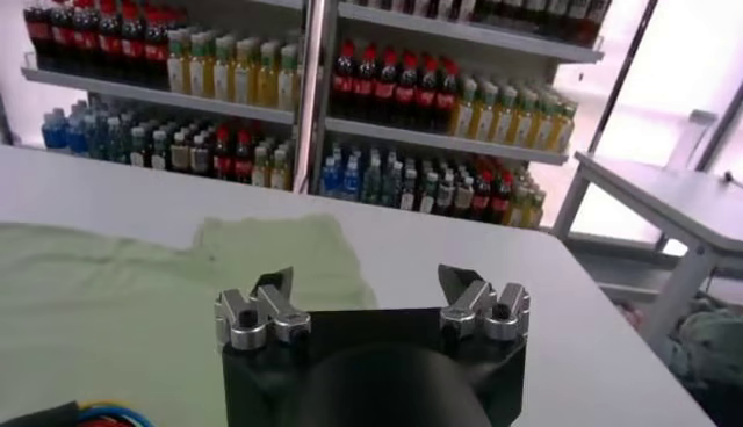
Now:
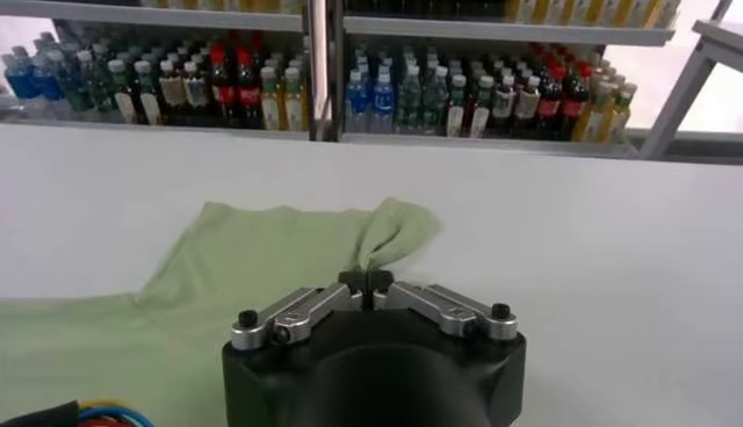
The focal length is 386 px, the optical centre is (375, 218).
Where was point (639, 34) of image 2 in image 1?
[543, 155]
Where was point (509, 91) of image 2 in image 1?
[449, 185]
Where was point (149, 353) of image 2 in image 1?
[201, 267]
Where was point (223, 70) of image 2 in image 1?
[225, 145]
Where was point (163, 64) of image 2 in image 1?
[176, 135]
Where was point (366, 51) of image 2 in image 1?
[341, 144]
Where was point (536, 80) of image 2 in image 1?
[471, 180]
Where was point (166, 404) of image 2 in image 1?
[210, 284]
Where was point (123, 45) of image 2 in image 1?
[145, 117]
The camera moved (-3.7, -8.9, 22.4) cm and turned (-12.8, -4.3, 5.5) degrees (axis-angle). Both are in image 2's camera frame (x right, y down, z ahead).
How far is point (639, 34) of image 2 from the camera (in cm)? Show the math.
Match in image 1: (543, 155)
Lens distortion: small
Corrected for the turn = (543, 155) rotated by (12.8, 4.3, -5.5) degrees = (580, 38)
Disparity in x = 580 - 639 = -59 px
Pixels from centre = 580 - 375 = 205 px
Depth = (focal length × move right - pixels from centre × move ahead) / disparity = (386 × (-3.7) - 205 × 22.4) / (-59) = (-1428.2 - 4592) / (-59) = -6020.2 / (-59) = 102.0 cm
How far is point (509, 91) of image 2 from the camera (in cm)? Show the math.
Match in image 1: (449, 185)
Lens distortion: small
Corrected for the turn = (449, 185) rotated by (12.8, 4.3, -5.5) degrees = (476, 85)
Disparity in x = 476 - 509 = -33 px
Pixels from centre = 476 - 375 = 101 px
Depth = (focal length × move right - pixels from centre × move ahead) / disparity = (386 × (-3.7) - 101 × 22.4) / (-33) = (-1428.2 - 2262.4) / (-33) = -3690.6 / (-33) = 111.8 cm
